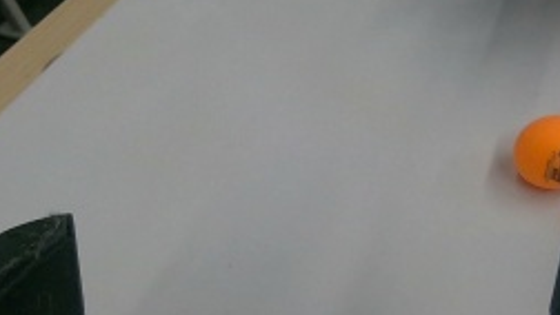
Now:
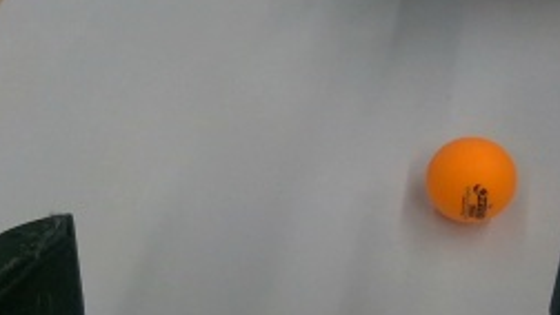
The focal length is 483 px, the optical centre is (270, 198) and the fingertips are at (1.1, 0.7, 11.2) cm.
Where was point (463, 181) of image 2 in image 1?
[547, 150]
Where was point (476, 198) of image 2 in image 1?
out of view
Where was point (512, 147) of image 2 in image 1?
out of view
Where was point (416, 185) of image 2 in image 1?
[502, 154]
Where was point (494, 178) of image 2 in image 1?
out of view
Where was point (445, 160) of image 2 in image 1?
[532, 133]
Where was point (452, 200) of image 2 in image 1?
[535, 166]
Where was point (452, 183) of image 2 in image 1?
[537, 151]
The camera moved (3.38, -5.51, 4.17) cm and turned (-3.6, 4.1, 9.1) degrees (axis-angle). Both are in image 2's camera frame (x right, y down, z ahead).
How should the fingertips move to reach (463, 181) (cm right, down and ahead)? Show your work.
In image 1: (547, 150)
Lens distortion: small
Without the rotation = (547, 150) rotated by (3.6, -4.1, -9.1) degrees = (493, 82)
Disparity in y = 82 - 181 = -99 px
Pixels from centre = 82 - 198 = -116 px
Depth = (focal length × move down - pixels from centre × move ahead) / disparity = (483 × (-5.51) - (-116) × 4.17) / (-99) = (-2661.33 - (-483.72)) / (-99) = -2177.61 / (-99) = 22.0 cm
Right of the camera = (x - centre x) × depth / focal length = (463 - 270) × 22.0 / 483 = 8.8 cm
Down from the camera = (y - centre y) × depth / focal length = (181 - 198) × 22.0 / 483 = -0.8 cm
From the fingertips = (right, down, depth) - fingertips = (8.8, -0.8, 22.0) - (1.1, 0.7, 11.2) = (7.7, -1.5, 10.8) cm
If I closed now, would that point be between the fingertips? no
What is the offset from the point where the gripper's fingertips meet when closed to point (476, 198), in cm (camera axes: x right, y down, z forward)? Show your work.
In image 1: out of view, so can't triangulate
Estimated depth ≈ 20.9 cm
Right of the camera = (x - centre x) × depth / focal length = (476 - 270) × 20.9 / 483 = 8.9 cm
Down from the camera = (y - centre y) × depth / focal length = (198 - 198) × 20.9 / 483 = 0.0 cm
From the fingertips = (right, down, depth) - fingertips = (8.9, 0.0, 20.9) - (1.1, 0.7, 11.2) = (7.8, -0.7, 9.7) cm
If I closed now, would that point be between the fingertips? no
